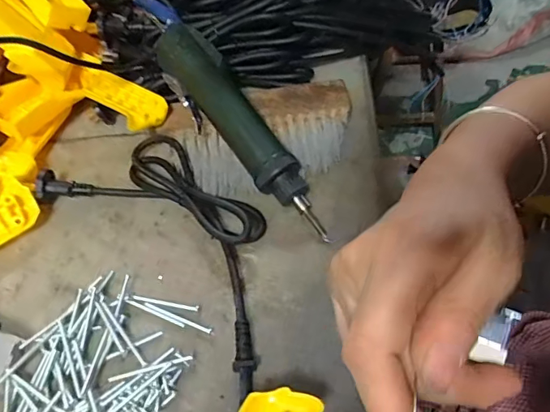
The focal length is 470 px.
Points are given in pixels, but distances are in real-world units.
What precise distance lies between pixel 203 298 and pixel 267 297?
5.2cm

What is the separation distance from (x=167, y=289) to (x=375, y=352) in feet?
0.860

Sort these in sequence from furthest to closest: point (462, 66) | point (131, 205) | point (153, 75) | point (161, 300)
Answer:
point (462, 66) → point (153, 75) → point (131, 205) → point (161, 300)

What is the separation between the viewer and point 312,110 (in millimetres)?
468

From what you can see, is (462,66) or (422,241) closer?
(422,241)

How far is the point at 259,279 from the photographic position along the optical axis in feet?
1.264

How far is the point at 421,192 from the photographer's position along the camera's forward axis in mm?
212

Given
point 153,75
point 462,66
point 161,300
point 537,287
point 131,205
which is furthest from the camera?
point 462,66

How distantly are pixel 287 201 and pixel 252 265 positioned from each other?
64 mm

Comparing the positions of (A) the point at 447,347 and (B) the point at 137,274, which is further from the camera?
(B) the point at 137,274

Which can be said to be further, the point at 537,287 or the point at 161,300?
the point at 537,287

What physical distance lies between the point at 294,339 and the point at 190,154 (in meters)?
0.203

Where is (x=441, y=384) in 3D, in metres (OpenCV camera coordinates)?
(0.055, 0.059, 0.154)

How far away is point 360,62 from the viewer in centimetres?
53.2

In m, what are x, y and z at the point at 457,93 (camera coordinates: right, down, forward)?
(0.646, -0.399, 1.653)

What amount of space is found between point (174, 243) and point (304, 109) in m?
0.185

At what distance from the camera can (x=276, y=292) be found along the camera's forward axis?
1.236ft

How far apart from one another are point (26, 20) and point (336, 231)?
1.156 ft

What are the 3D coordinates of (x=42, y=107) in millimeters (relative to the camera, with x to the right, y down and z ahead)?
(-234, -99, 469)

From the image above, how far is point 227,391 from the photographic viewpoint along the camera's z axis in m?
0.334

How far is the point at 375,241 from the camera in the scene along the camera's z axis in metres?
0.177

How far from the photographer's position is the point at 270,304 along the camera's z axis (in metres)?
0.371

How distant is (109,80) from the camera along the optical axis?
1.577 feet
